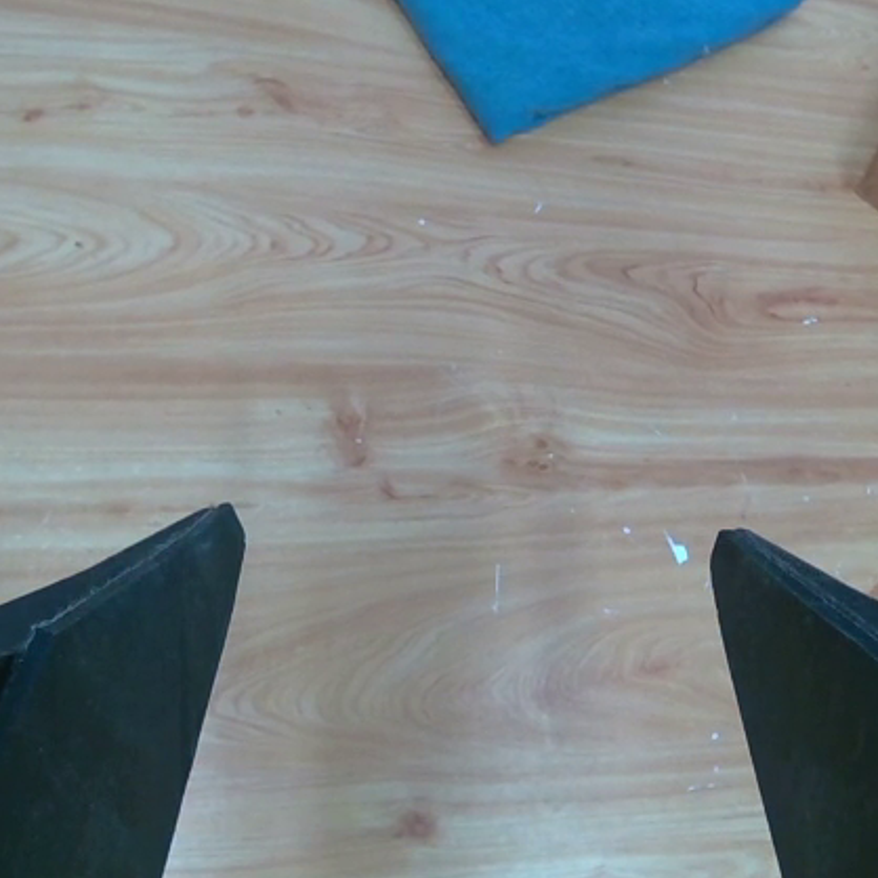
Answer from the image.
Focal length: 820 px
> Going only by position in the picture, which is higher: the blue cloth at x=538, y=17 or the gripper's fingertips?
the blue cloth at x=538, y=17
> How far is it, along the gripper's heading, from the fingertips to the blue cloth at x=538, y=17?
38.1 centimeters
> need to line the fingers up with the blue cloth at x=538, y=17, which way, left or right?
right
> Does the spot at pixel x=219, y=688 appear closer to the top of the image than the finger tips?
no
